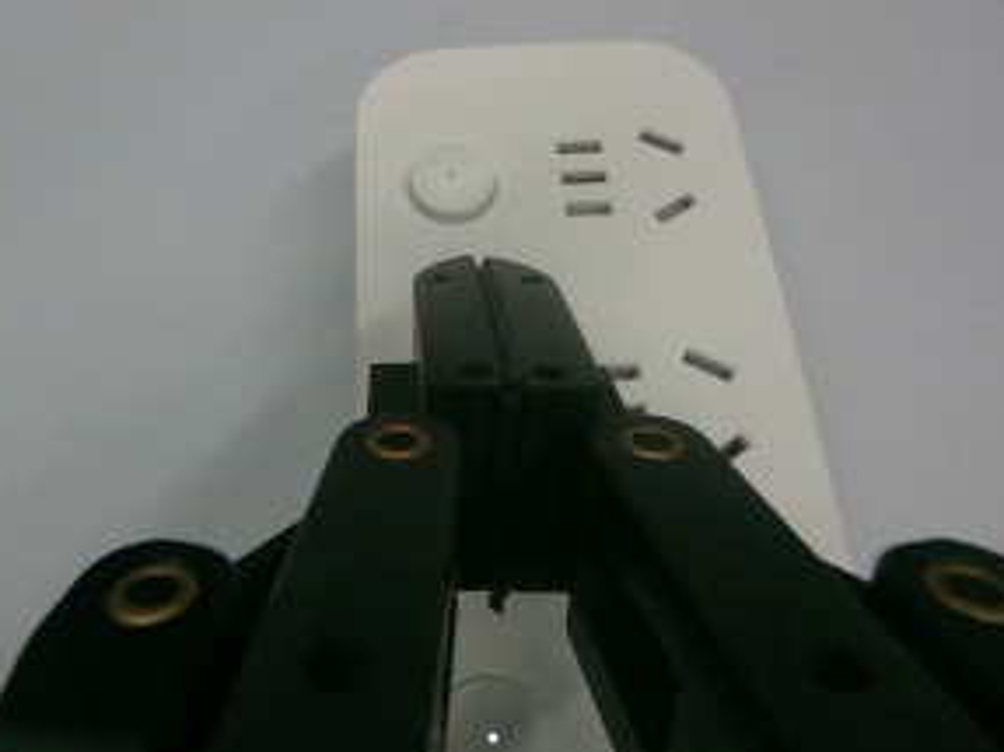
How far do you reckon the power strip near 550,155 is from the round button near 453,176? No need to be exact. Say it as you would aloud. two centimetres
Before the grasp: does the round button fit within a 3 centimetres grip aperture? yes
